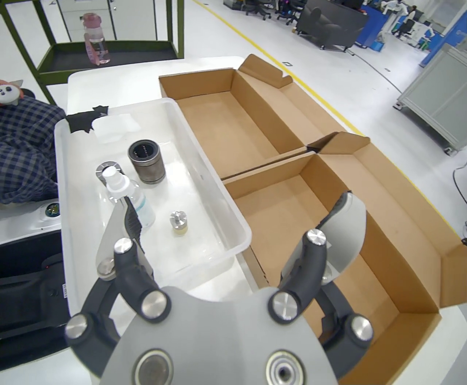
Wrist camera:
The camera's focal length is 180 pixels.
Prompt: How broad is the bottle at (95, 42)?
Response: About 9.0 centimeters.

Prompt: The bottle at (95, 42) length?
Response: Looks like 21.3 centimeters.

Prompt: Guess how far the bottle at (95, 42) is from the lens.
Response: The depth is 77.7 centimeters.

